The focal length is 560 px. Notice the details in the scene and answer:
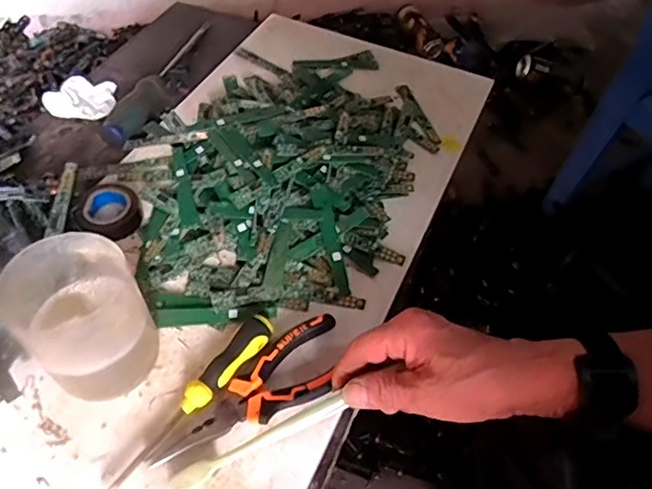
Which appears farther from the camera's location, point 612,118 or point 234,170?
point 612,118

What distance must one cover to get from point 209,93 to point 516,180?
26.38 inches

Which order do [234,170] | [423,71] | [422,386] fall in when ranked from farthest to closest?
1. [423,71]
2. [234,170]
3. [422,386]

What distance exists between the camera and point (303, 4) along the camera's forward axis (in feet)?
4.22

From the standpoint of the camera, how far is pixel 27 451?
0.38 meters

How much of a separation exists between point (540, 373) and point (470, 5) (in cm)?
115.0

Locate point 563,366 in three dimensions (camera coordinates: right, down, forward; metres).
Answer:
(0.143, 0.073, 0.331)

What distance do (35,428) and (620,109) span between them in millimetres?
695

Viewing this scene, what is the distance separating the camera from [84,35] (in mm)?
1236

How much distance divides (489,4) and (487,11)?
0.057 ft

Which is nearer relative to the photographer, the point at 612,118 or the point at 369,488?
the point at 612,118

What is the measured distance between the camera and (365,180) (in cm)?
51.4

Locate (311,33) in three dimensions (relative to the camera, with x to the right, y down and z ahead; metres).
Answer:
(-0.017, -0.253, 0.673)

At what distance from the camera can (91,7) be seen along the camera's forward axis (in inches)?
47.75

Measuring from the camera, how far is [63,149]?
0.56m

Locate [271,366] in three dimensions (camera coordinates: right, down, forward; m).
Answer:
(-0.039, 0.088, 0.408)

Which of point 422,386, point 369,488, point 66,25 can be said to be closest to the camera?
point 422,386

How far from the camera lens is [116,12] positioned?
1230 mm

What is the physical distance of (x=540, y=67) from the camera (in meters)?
1.12

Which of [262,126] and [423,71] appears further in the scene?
[423,71]

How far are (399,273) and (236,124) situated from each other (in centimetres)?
21.0

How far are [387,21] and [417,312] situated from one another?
106.9cm

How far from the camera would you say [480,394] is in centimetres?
32.9
